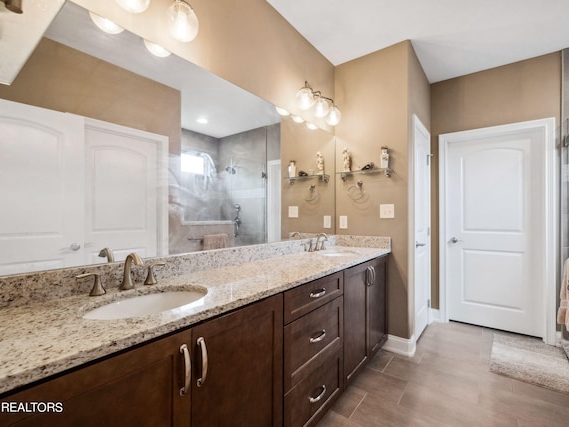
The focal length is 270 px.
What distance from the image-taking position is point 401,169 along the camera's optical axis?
7.56ft

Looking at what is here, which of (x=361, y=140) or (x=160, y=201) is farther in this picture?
(x=361, y=140)

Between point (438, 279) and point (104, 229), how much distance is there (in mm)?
3118

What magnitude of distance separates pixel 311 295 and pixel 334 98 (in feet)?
7.01

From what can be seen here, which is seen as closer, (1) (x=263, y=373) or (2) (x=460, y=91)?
(1) (x=263, y=373)

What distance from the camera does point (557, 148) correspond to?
2401 millimetres

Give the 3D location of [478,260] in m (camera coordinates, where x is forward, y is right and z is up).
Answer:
(2.82, 2.05, -0.50)

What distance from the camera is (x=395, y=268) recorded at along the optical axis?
2340mm

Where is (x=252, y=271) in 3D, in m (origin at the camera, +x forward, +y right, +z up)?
(1.51, -0.17, -0.32)

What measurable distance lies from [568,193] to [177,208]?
317 centimetres

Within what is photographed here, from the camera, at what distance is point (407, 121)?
2.27 metres

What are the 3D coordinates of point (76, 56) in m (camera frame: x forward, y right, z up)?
(1.10, -0.81, 0.61)

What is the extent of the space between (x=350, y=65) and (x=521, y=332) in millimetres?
3094

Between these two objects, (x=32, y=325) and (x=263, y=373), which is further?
(x=263, y=373)

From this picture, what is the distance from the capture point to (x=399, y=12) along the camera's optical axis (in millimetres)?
2008

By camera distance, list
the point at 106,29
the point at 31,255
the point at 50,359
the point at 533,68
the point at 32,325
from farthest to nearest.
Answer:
1. the point at 533,68
2. the point at 106,29
3. the point at 31,255
4. the point at 32,325
5. the point at 50,359

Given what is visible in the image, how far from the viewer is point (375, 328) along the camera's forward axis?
7.03 feet

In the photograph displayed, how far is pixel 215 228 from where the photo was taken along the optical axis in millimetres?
1635

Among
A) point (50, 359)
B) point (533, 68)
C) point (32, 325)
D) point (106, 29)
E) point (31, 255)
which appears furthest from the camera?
point (533, 68)

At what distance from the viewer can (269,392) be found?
3.79ft

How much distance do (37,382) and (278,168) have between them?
1.78 metres

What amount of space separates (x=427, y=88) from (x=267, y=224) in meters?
2.43

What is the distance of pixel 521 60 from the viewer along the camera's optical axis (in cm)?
257
